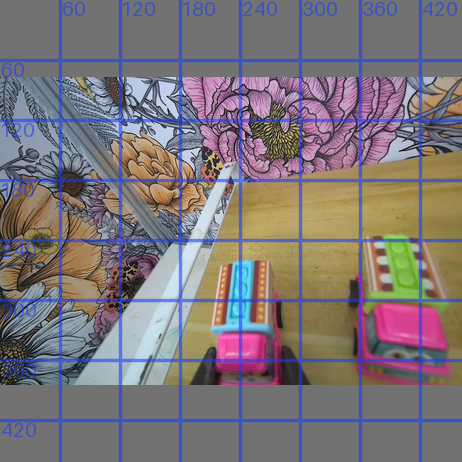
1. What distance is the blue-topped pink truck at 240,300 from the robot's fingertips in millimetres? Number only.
28
